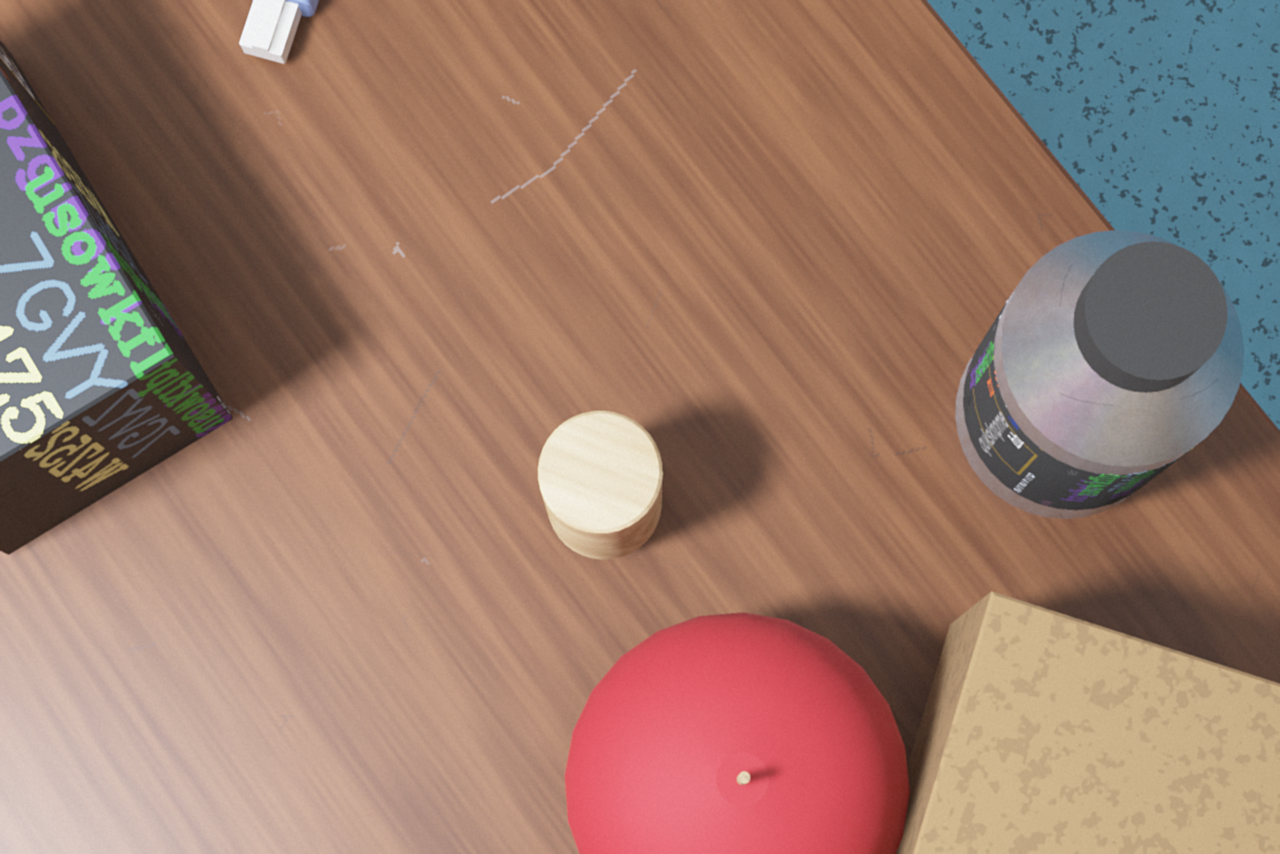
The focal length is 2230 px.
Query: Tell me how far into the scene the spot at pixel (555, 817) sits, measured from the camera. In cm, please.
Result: 56.1cm
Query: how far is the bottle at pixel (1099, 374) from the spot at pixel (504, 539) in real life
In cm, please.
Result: 16.9cm
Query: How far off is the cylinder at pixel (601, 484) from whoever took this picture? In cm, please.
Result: 52.8cm
